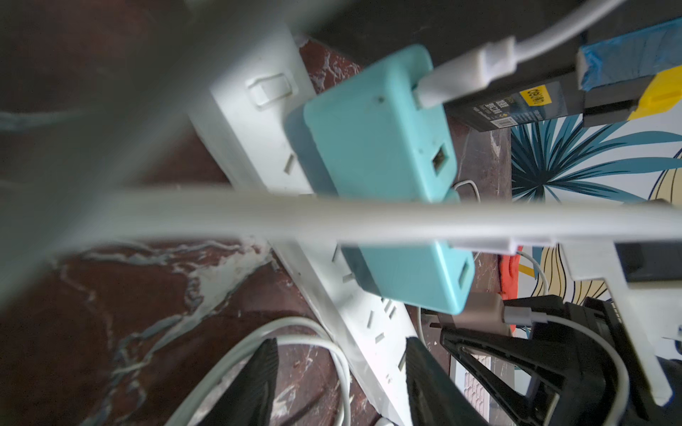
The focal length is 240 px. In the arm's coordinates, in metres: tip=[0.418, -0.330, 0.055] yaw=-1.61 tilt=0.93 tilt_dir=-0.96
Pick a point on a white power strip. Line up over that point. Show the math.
White power strip: pixel (238, 117)
Where the gripper would land: (296, 325)
Error right in the picture: about -0.038 m
Error up in the picture: about 0.079 m
Picture right, in the arm's axes = (cos(yaw), sin(yaw)) = (cos(-1.61), sin(-1.61)) = (-0.039, -0.999)
Picture up, in the arm's axes = (-sin(yaw), cos(yaw)) = (0.999, -0.039)
Move = error right * picture right + error up * picture up = -0.038 * (-0.039, -0.999) + 0.079 * (0.999, -0.039) = (0.080, 0.035) m
Target = tip + move = (0.418, -0.330) + (0.080, 0.035) = (0.498, -0.295) m
Length of the move = sqrt(0.080^2 + 0.035^2) = 0.087 m
Lined up before the move (within 0.02 m)? 0.087 >= 0.02, so no
